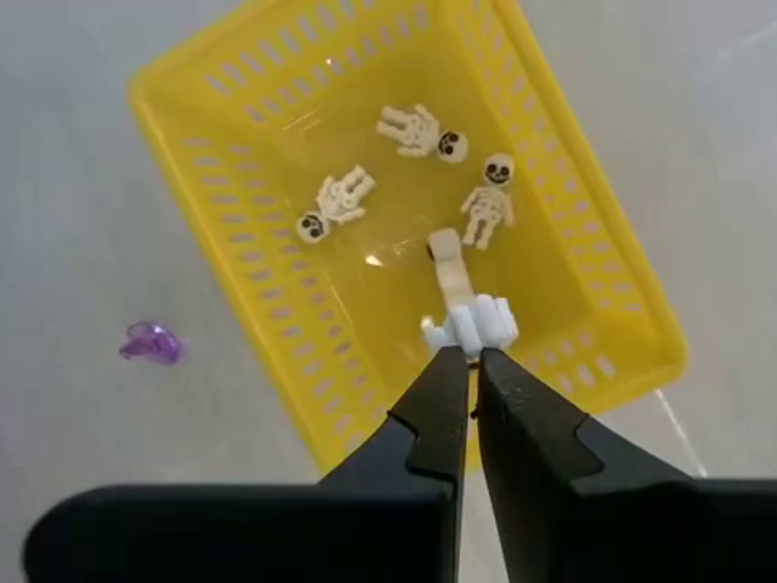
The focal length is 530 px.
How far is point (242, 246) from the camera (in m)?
0.169
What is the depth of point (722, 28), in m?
0.190
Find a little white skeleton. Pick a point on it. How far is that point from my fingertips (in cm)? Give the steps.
Where the fingertips would meet: pixel (481, 377), depth: about 10.9 cm
Little white skeleton: pixel (410, 128), depth: about 19.1 cm
Forward = object depth - fingertip depth = 19.1 - 10.9 = 8.2 cm
Right of the fingertips: about -1.8 cm
Down from the fingertips: about -7.6 cm
Distance = sqrt(forward^2 + right^2 + down^2) = sqrt(8.2^2 + (-1.8)^2 + (-7.6)^2) = 11.3 cm
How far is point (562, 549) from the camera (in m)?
0.061
